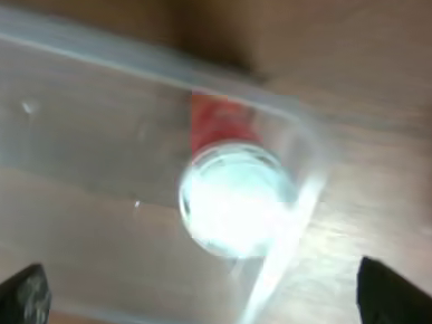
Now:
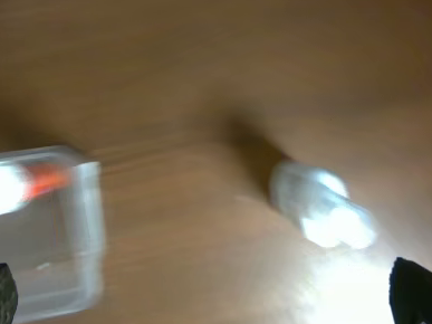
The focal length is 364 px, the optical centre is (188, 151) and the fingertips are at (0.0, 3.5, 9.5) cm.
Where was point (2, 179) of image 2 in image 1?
[247, 180]
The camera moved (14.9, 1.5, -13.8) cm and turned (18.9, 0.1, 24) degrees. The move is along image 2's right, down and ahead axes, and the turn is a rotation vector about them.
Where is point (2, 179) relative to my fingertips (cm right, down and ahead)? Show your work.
Match in image 1: (247, 180)
Lens distortion: small
With the camera's turn undone = (247, 180) rotated by (-18.9, -0.1, -24) degrees = (284, 275)
Disparity in x = 284 − 2 = 282 px
Pixels from centre = 284 − 188 = 96 px
Depth = (focal length × move right − pixels from centre × move ahead) / disparity = (364 × 14.9 − 96 × (-13.8)) / 282 = (5423.6 − (-1324.8)) / 282 = 6748.4 / 282 = 23.9 cm
Right of the camera = (x − centre x) × depth / focal length = (2 − 188) × 23.9 / 364 = -12.2 cm
Down from the camera = (y − centre y) × depth / focal length = (179 − 151) × 23.9 / 364 = 1.8 cm
Offset = (right, down, depth) − fingertips = (-12.2, 1.8, 23.9) − (0.0, 3.5, 9.5) = (-12.2, -1.7, 14.4) cm
Between the fingers? no
